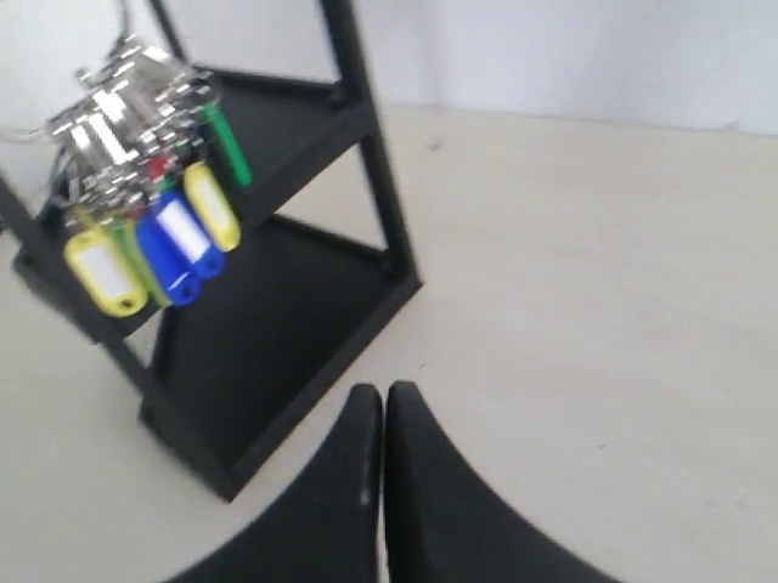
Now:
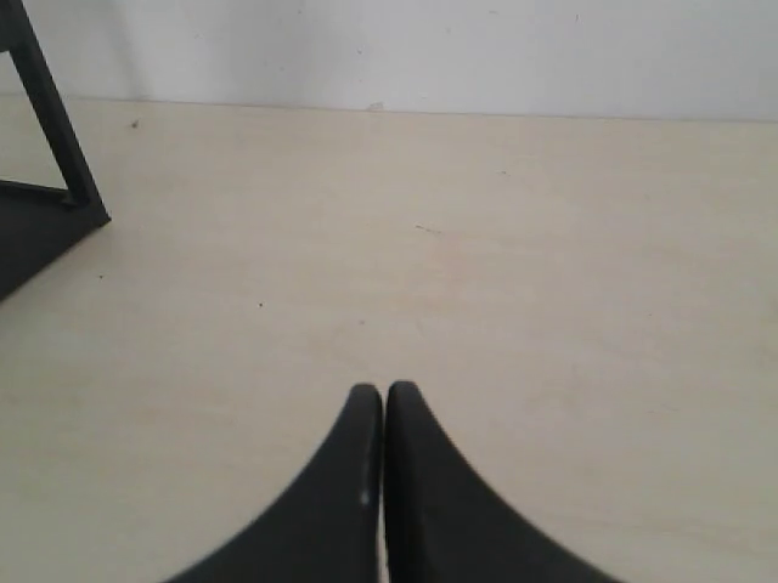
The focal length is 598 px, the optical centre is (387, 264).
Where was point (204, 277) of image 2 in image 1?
[530, 387]
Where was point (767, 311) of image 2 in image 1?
out of view
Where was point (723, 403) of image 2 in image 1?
out of view
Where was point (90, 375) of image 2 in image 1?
hidden
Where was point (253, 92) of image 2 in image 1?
[564, 108]
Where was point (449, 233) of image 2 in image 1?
out of view
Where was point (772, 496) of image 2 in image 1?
out of view
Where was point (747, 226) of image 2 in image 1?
out of view
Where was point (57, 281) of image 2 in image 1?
[380, 359]
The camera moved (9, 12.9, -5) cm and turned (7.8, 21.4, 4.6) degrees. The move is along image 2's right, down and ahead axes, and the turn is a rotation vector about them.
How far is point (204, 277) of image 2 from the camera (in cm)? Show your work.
In image 1: (530, 387)
Lens distortion: small
Without the rotation = (530, 387) rotated by (-7.8, -21.4, -4.6) degrees = (317, 469)
Disparity in y = 469 − 277 = 192 px
Pixels from centre = 469 − 264 = 205 px
Depth = (focal length × move down − pixels from centre × move ahead) ÷ disparity = (598 × 12.9 − 205 × (-5)) ÷ 192 = (7714.2 − (-1025)) ÷ 192 = 8739.2 ÷ 192 = 45.5 cm
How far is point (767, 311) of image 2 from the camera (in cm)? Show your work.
In image 1: out of view, so can't triangulate
Depth by eye ≈ 38.5 cm
